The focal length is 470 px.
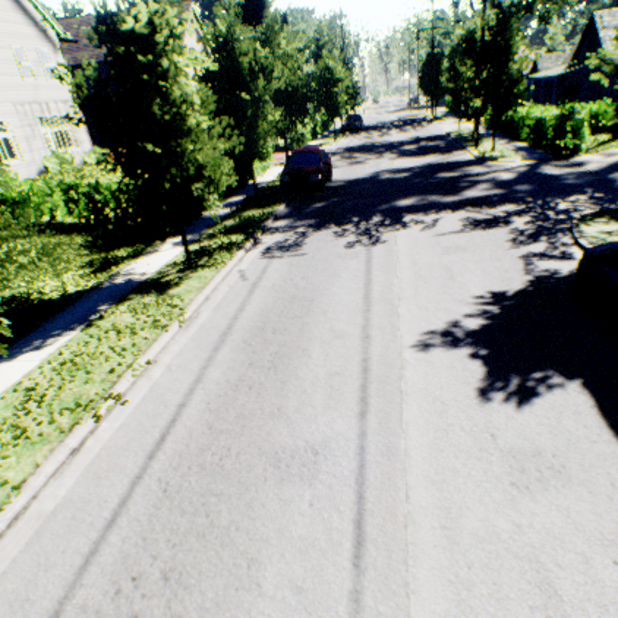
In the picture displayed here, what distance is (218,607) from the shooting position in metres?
3.93

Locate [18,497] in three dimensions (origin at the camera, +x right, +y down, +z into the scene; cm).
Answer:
(-338, 221, 542)

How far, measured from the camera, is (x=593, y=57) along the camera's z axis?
9.78 metres

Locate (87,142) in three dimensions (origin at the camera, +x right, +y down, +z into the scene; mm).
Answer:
(-13820, -10263, 30993)

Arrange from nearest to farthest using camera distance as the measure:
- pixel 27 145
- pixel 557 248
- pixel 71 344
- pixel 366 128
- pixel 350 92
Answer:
pixel 71 344 → pixel 557 248 → pixel 27 145 → pixel 350 92 → pixel 366 128

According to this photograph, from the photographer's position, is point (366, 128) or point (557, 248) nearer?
point (557, 248)

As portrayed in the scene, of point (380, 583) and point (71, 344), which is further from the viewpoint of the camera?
point (71, 344)

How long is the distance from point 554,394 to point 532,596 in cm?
312

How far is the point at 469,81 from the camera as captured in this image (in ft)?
83.4

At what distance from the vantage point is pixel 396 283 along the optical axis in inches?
413

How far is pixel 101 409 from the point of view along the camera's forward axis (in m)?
6.96

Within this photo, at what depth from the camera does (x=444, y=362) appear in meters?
7.20

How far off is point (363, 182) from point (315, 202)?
424 centimetres

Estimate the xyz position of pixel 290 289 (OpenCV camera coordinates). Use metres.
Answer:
(-0.40, -0.42, 10.93)

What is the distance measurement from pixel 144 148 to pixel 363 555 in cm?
945

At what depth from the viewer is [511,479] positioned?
15.9ft

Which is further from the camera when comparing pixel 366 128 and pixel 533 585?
pixel 366 128

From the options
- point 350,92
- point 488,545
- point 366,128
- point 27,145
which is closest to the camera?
point 488,545

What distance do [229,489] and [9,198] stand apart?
675 inches

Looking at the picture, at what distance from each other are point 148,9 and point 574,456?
10607 millimetres

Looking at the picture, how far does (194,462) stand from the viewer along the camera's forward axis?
577cm

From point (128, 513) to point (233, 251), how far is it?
9725 millimetres

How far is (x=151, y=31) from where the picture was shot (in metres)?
10.5
